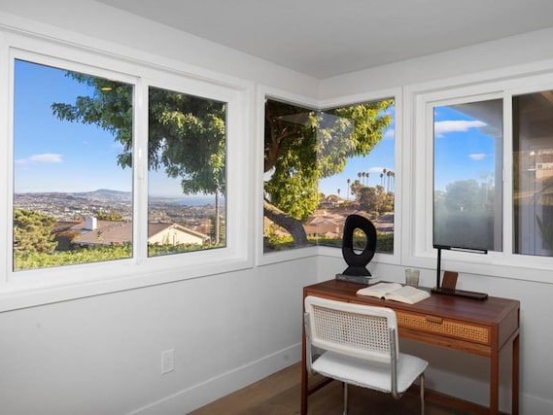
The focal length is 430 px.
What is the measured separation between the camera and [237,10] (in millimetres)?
2438

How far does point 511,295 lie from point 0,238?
2.98 m

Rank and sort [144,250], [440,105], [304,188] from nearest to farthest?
1. [144,250]
2. [440,105]
3. [304,188]

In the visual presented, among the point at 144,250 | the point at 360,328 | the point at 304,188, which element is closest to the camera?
the point at 360,328

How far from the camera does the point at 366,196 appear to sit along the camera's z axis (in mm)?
3628

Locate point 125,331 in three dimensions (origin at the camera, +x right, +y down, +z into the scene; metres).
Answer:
(-0.88, 0.73, 2.51)

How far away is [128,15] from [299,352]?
9.40 feet

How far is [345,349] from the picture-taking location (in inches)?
88.8

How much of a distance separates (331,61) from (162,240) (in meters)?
1.86

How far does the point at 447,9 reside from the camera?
7.81 ft

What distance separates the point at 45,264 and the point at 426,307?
211 cm

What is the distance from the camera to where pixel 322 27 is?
2.68m

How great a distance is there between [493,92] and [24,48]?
9.33ft

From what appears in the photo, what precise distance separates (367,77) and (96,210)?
2316 millimetres

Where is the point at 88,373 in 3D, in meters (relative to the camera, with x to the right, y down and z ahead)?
(-1.02, 0.90, 2.34)

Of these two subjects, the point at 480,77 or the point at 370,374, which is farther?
the point at 480,77

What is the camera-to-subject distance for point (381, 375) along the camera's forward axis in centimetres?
225

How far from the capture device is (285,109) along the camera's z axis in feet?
11.9

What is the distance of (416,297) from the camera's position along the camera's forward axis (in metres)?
2.58

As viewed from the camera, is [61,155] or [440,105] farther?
[440,105]

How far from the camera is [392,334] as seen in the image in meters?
2.09

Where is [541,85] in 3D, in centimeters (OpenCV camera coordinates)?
(169, -78, 273)
